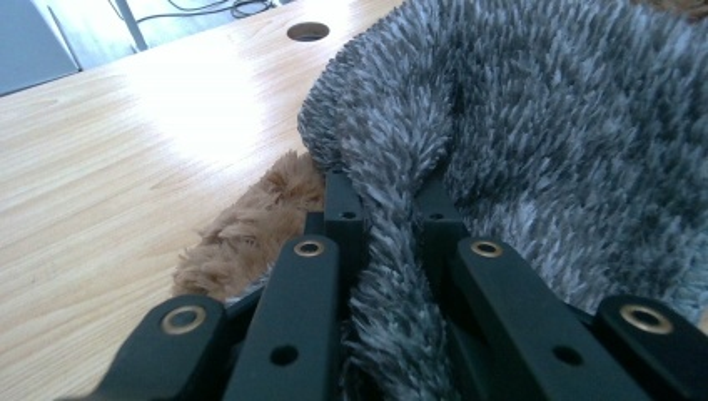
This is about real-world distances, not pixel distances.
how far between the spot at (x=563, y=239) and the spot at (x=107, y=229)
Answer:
~260 mm
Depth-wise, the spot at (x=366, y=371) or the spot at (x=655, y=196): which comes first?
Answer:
the spot at (x=366, y=371)
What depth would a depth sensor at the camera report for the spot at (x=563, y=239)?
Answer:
~126 mm
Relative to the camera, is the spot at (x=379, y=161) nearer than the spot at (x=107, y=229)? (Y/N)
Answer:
Y
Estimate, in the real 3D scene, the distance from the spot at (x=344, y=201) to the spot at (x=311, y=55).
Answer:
~329 mm
